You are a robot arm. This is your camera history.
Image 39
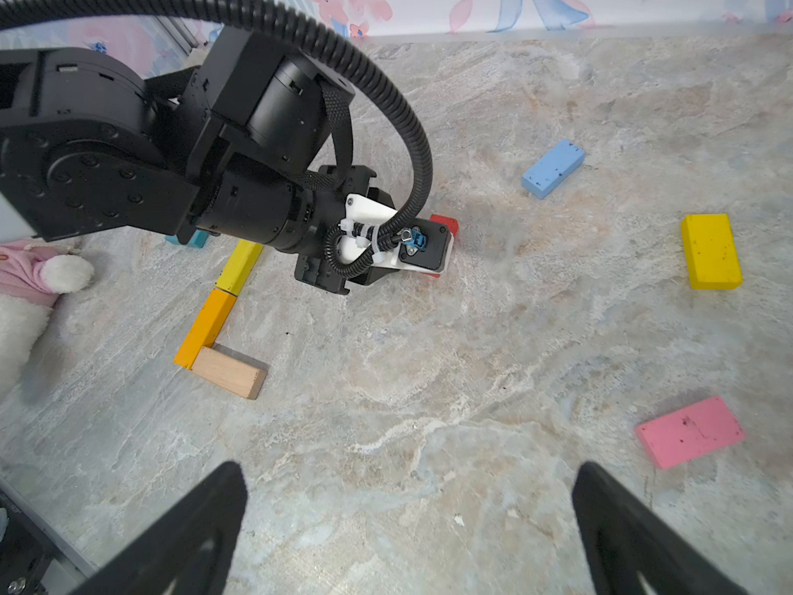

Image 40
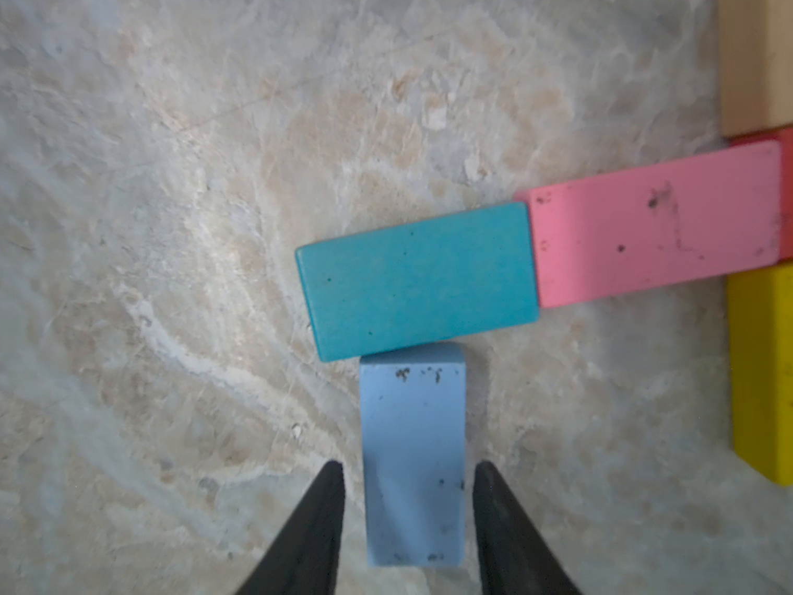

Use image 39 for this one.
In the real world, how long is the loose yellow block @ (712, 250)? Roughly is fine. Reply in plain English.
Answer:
At its longest, the loose yellow block @ (712, 250) measures roughly 64 millimeters.
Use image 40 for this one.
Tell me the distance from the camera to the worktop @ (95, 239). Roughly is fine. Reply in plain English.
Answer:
The estimated depth of the worktop @ (95, 239) from the camera is 102 millimeters.
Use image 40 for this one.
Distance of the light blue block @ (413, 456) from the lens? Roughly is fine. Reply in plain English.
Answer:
Measured from the camera, the light blue block @ (413, 456) is 98 millimeters away.
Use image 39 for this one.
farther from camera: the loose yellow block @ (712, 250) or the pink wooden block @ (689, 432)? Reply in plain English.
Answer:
Ranking the loose yellow block @ (712, 250) and the pink wooden block @ (689, 432) by depth, the farther comes out as the loose yellow block.
